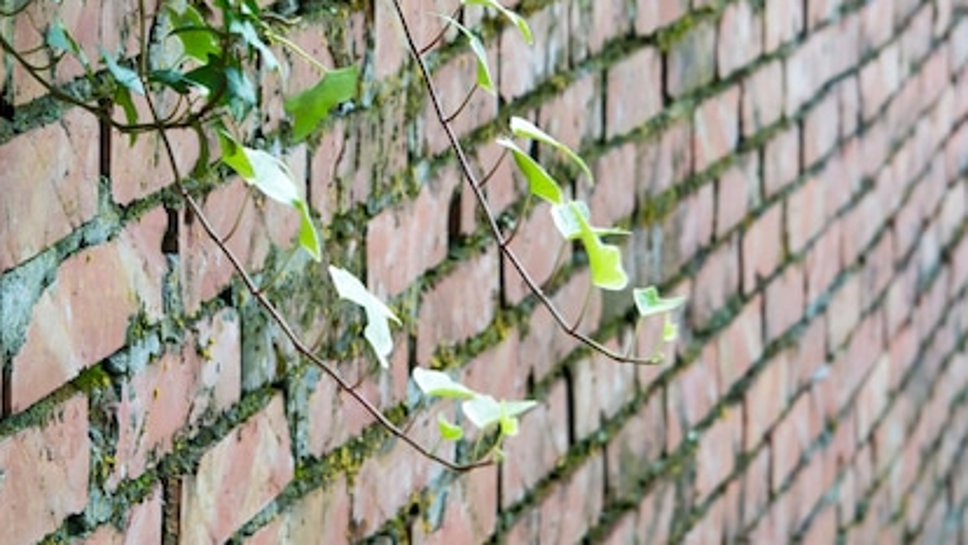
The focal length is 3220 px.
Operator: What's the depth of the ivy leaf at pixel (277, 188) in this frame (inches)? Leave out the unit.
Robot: 58.3
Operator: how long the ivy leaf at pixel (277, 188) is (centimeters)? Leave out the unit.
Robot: 6.7
